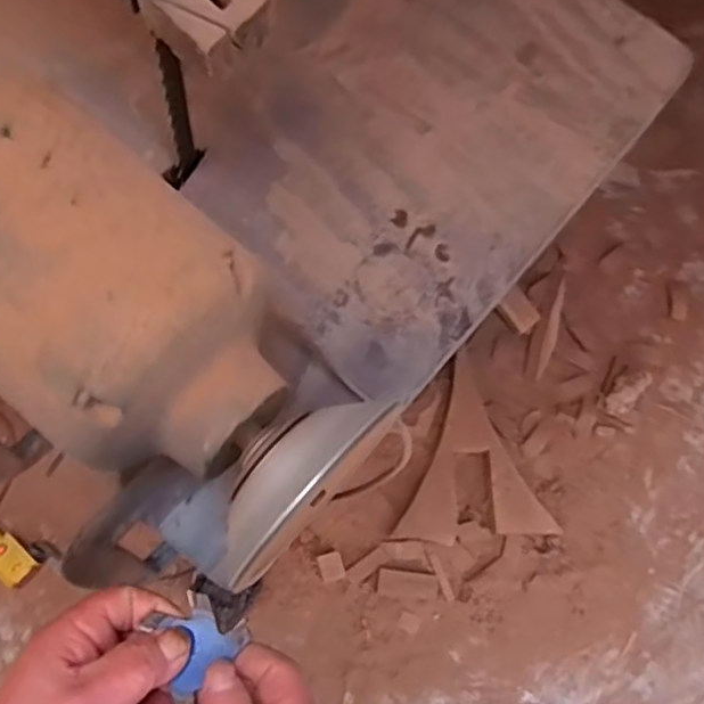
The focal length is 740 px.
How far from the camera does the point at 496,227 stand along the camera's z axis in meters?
0.593

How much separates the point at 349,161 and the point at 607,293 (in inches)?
40.62

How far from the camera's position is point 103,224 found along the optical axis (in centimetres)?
33.1

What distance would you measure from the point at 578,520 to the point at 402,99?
977 millimetres

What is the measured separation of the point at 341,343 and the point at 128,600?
253mm

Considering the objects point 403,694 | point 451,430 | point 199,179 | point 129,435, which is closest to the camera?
point 129,435

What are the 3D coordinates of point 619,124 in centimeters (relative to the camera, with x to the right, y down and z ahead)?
(20.8, -17.4, 64.1)

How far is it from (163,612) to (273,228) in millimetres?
314

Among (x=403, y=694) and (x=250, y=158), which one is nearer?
(x=250, y=158)

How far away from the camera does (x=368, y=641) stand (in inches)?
49.49

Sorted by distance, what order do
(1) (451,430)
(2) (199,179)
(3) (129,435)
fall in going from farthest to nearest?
(1) (451,430), (2) (199,179), (3) (129,435)

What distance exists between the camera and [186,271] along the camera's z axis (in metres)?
0.335

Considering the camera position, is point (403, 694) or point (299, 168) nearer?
point (299, 168)

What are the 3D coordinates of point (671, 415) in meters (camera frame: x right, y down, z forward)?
(0.606, 0.129, 1.472)

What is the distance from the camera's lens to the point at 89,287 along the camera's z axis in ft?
1.041

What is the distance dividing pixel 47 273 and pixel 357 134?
1.140 ft

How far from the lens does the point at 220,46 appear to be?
0.406 m

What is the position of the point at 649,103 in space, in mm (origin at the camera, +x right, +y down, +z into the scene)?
(234, -193, 652)

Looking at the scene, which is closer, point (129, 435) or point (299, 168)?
point (129, 435)

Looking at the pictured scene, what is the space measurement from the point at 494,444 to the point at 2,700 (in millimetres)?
1129

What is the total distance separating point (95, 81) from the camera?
60.5cm

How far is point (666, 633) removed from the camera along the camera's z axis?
51.75 inches

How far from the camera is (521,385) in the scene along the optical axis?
145.0 cm
